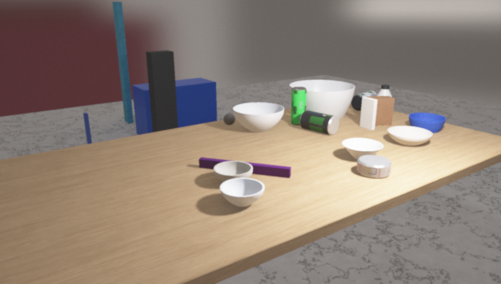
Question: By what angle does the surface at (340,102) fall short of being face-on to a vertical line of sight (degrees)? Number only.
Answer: 76

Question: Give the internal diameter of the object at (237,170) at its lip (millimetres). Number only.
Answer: 88

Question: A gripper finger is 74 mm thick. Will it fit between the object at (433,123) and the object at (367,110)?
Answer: yes

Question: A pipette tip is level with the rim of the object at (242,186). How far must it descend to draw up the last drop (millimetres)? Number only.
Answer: 33

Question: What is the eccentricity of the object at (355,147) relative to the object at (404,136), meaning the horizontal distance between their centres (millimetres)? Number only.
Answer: 228

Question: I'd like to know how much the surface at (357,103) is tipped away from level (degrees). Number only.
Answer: 90

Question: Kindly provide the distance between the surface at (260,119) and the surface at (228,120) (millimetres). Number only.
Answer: 175

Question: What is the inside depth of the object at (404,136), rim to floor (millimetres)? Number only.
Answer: 32

